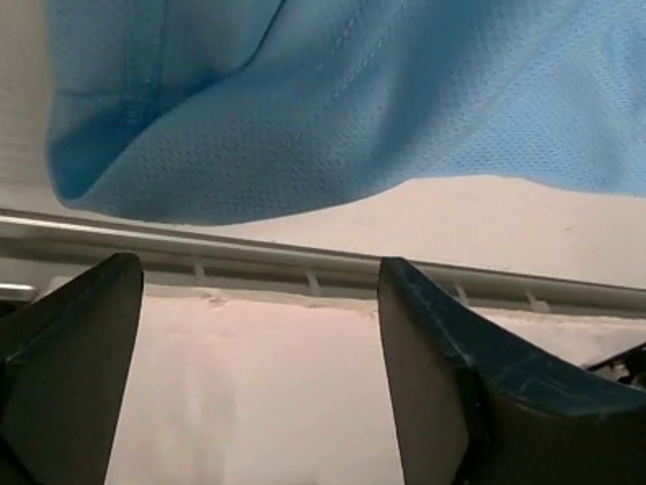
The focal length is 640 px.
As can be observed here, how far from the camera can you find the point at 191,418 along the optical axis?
1.176 ft

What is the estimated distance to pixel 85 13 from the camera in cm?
11.4

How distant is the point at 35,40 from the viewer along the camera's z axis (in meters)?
0.119

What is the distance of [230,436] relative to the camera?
1.361 feet

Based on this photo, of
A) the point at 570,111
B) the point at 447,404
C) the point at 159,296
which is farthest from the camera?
the point at 159,296

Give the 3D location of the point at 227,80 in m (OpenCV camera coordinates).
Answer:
(-0.021, -0.036, 0.139)

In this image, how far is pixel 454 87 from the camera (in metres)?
0.144

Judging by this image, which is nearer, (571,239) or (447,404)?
(447,404)

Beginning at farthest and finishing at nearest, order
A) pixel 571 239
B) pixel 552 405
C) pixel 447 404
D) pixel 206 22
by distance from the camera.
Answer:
pixel 571 239, pixel 206 22, pixel 447 404, pixel 552 405

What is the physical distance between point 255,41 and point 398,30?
31mm

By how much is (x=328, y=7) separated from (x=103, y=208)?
72 mm

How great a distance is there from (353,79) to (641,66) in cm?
8.4

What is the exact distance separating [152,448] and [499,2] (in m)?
0.346

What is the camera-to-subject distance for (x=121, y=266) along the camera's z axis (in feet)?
0.443

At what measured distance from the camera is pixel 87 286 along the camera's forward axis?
0.117m

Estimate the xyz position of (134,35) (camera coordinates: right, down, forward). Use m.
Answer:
(-0.037, -0.041, 0.121)

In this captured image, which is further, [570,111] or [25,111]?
[570,111]

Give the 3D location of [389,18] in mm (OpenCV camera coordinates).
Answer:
(14, -48, 134)

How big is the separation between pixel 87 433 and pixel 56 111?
6.8 centimetres

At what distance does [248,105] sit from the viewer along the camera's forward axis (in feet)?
0.462

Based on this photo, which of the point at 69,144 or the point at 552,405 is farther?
the point at 69,144

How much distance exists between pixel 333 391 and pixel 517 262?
0.143 m

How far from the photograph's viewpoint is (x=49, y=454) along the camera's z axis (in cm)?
9.5
